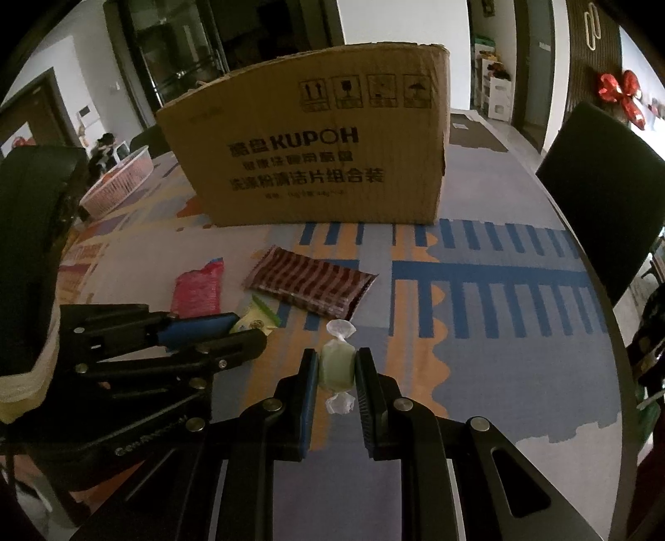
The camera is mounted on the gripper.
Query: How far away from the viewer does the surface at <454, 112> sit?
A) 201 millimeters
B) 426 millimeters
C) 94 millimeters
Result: B
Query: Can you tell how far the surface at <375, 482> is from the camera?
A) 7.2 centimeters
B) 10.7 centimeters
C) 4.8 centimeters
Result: B
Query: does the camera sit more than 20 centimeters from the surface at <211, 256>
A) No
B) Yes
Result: B
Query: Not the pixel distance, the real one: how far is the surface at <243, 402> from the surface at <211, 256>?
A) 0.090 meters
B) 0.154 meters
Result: B
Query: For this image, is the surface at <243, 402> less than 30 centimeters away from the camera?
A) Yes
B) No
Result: A
